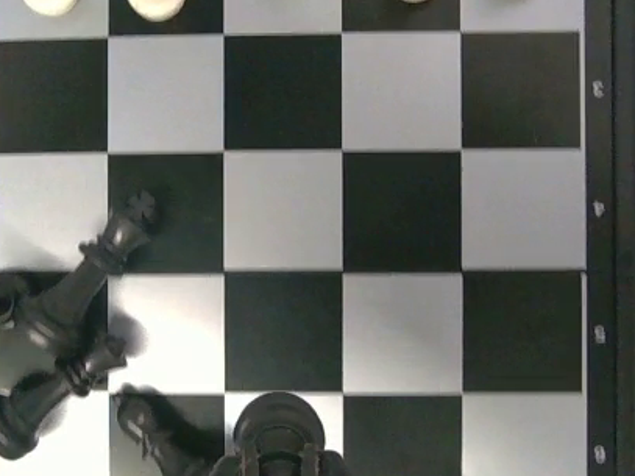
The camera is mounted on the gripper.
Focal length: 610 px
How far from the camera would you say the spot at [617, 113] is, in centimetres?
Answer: The spot at [617, 113] sits 17.1 centimetres from the camera.
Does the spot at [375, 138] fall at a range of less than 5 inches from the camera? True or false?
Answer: False.
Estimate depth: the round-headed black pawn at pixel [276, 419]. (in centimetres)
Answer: The camera sees the round-headed black pawn at pixel [276, 419] at a depth of 10.6 centimetres.
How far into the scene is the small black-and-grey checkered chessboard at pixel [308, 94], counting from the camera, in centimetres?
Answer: In camera coordinates, the small black-and-grey checkered chessboard at pixel [308, 94] has a depth of 16.6 centimetres.
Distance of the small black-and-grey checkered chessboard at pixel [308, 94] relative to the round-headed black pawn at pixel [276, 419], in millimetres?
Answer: The round-headed black pawn at pixel [276, 419] and the small black-and-grey checkered chessboard at pixel [308, 94] are 92 millimetres apart.
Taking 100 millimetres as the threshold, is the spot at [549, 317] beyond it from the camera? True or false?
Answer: True.
